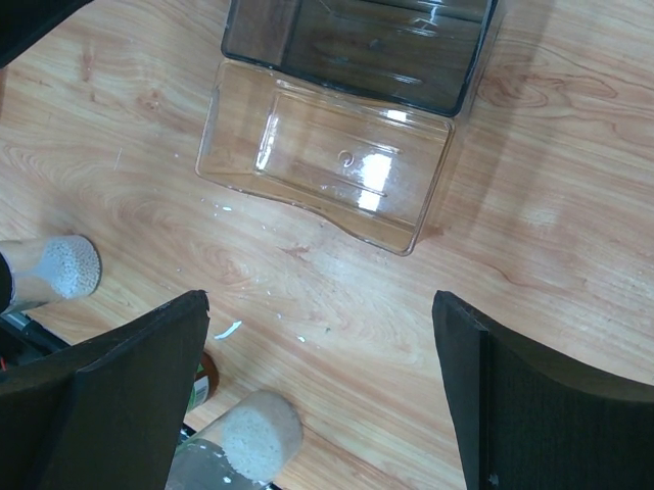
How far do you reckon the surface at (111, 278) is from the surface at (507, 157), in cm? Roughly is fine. about 38 centimeters
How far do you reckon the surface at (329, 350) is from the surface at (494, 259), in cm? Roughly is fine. about 14 centimeters
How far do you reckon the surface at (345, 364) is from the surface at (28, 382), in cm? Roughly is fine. about 29 centimeters
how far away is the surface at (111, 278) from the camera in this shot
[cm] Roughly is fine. about 44 centimeters
